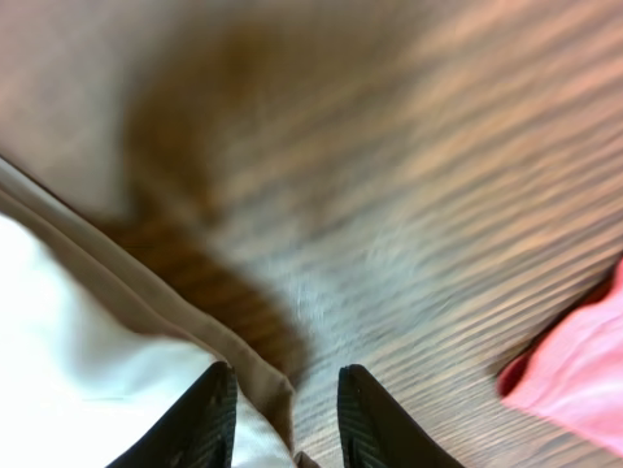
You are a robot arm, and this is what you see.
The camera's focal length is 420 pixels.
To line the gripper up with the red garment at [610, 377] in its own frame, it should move 4.6 in right and 1.5 in down.
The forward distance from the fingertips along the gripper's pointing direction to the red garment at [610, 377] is 1.7 in.
